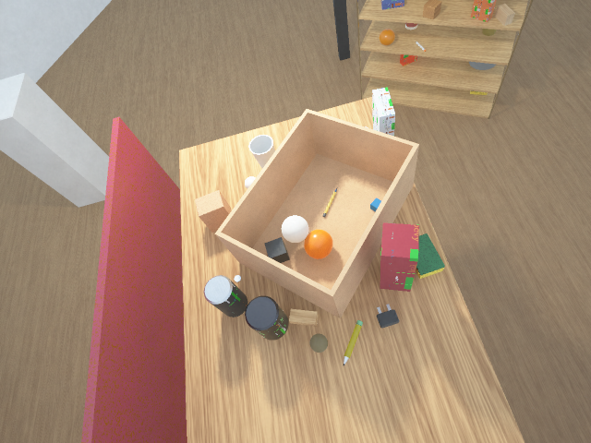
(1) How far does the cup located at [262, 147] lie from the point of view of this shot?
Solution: Approx. 1.078 metres
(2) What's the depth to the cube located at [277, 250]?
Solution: Approx. 0.914 metres
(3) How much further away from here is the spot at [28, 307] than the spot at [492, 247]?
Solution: Approx. 0.341 metres
